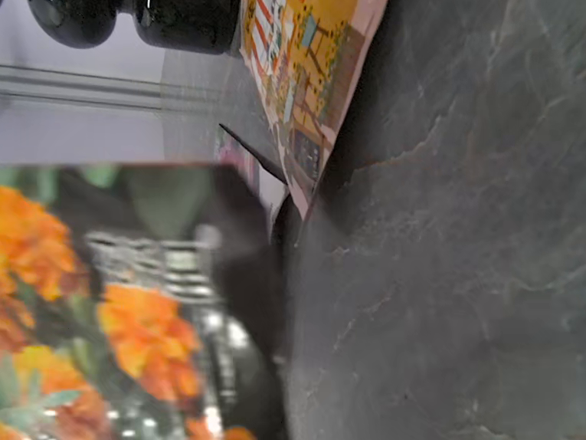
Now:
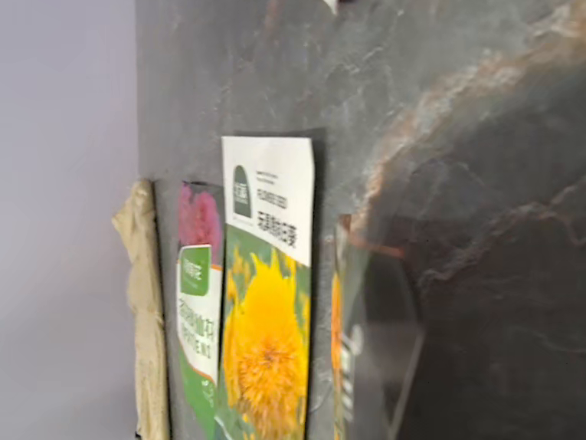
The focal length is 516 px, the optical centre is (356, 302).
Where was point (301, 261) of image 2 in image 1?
out of view
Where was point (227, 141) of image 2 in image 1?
hidden
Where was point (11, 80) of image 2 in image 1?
hidden
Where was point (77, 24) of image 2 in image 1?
hidden
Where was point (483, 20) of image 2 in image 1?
out of view
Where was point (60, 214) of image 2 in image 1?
hidden
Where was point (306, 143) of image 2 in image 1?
out of view
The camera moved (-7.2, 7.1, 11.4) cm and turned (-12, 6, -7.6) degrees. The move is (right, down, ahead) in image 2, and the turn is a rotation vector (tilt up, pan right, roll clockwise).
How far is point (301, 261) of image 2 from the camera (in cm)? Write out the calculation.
Same point in image 1: out of view, so can't triangulate
Estimated depth ≈ 19.2 cm
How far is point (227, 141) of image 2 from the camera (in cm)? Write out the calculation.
Same point in image 1: hidden, so can't triangulate
Estimated depth ≈ 25.8 cm
